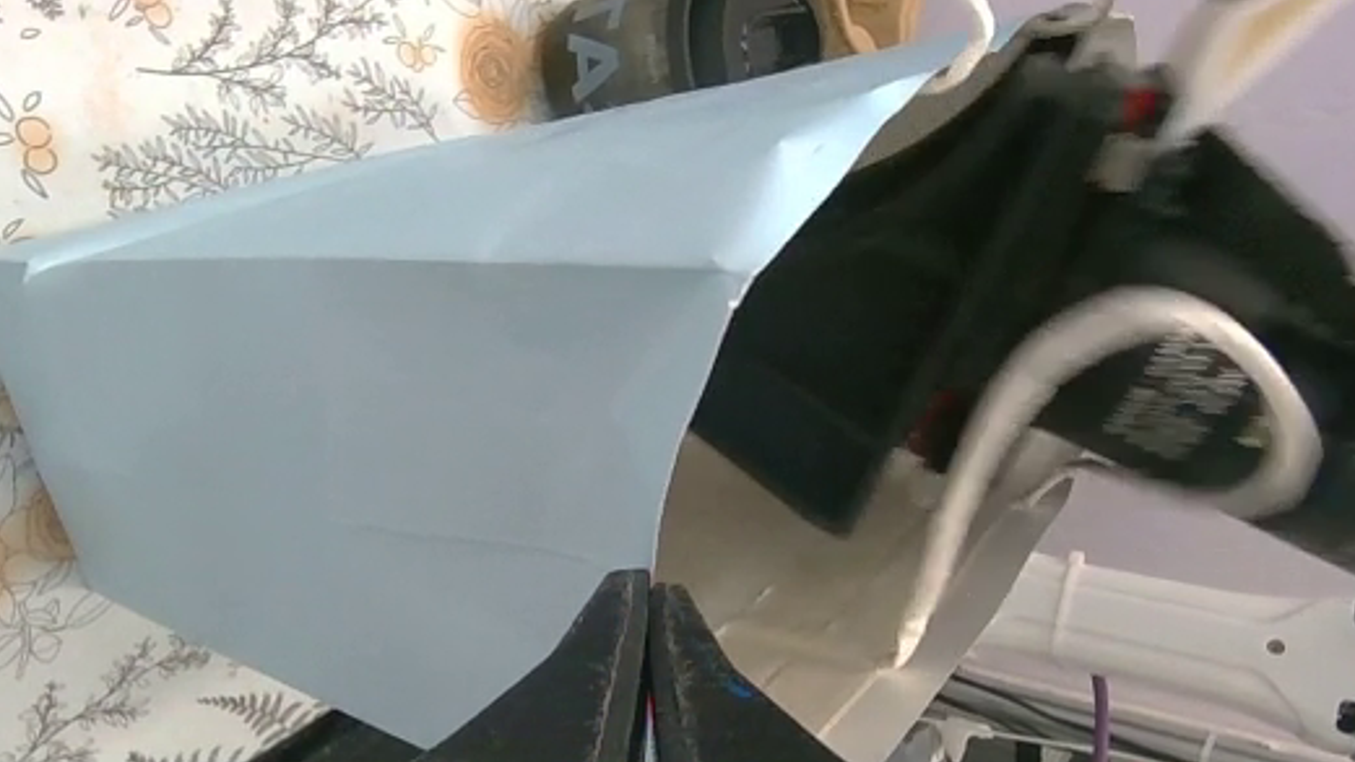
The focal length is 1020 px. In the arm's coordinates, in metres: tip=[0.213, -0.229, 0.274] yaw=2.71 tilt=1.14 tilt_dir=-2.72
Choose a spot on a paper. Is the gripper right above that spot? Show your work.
Paper: pixel (368, 420)
Where the gripper would land: (491, 573)
Gap right in the picture ≈ -0.005 m
Gap up in the picture ≈ 0.024 m
Picture right, in the arm's axes = (cos(yaw), sin(yaw)) = (cos(2.71), sin(2.71)) = (-0.908, 0.418)
Picture up, in the arm's axes = (-sin(yaw), cos(yaw)) = (-0.418, -0.908)
Move = gap right · picture right + gap up · picture up = -0.005 · (-0.908, 0.418) + 0.024 · (-0.418, -0.908) = (-0.005, -0.024) m
Goal = tip + move = (0.213, -0.229) + (-0.005, -0.024) = (0.208, -0.253) m
Distance to move = √((-0.005)² + (-0.024)²) = 0.025 m
Lined up (within 0.02 m)? 0.025 ≥ 0.02, so no
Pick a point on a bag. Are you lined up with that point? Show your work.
Bag: pixel (417, 365)
Where the gripper would land: (491, 573)
Gap right in the picture ≈ -0.008 m
Gap up in the picture ≈ 0.034 m
Picture right, in the arm's axes = (cos(yaw), sin(yaw)) = (cos(2.71), sin(2.71)) = (-0.908, 0.418)
Picture up, in the arm's axes = (-sin(yaw), cos(yaw)) = (-0.418, -0.908)
Move = gap right · picture right + gap up · picture up = -0.008 · (-0.908, 0.418) + 0.034 · (-0.418, -0.908) = (-0.007, -0.034) m
Goal = tip + move = (0.213, -0.229) + (-0.007, -0.034) = (0.206, -0.263) m
Distance to move = √((-0.007)² + (-0.034)²) = 0.035 m
Lined up (within 0.02 m)? 0.035 ≥ 0.02, so no
